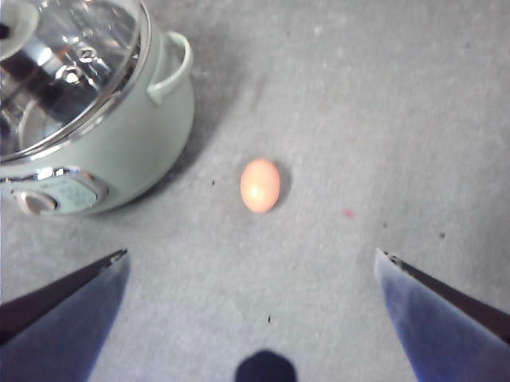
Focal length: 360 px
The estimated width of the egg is 4.3 centimeters.
